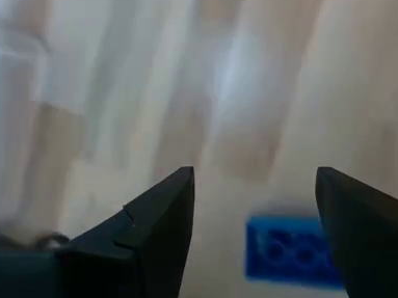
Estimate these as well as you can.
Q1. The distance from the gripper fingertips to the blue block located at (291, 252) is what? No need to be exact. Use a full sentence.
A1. Right now, the blue block located at (291, 252) is 0.10 metres from the gripper tips.

